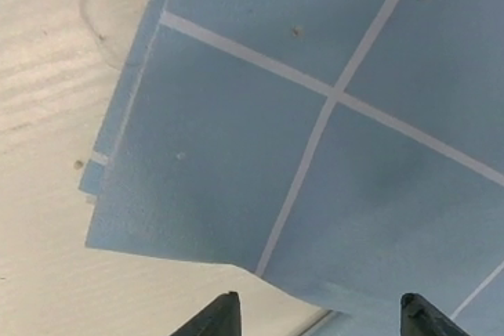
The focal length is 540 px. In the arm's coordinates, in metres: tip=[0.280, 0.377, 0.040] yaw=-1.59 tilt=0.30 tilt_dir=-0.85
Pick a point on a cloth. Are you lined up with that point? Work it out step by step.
Cloth: pixel (466, 72)
Spot straight below the gripper: (301, 240)
Offset right in the picture ≈ 0.045 m
Offset up in the picture ≈ 0.052 m
Picture right, in the arm's axes = (cos(yaw), sin(yaw)) = (cos(-1.59), sin(-1.59)) = (-0.019, -1.000)
Picture up, in the arm's axes = (-sin(yaw), cos(yaw)) = (1.000, -0.019)
Move = offset right × picture right + offset up × picture up = 0.045 × (-0.019, -1.000) + 0.052 × (1.000, -0.019) = (0.051, -0.046) m
Target = tip + move = (0.280, 0.377) + (0.051, -0.046) = (0.331, 0.331) m
Length of the move = √(0.051² + (-0.046)²) = 0.069 m
Lined up (within 0.02 m)? 0.069 ≥ 0.02, so no
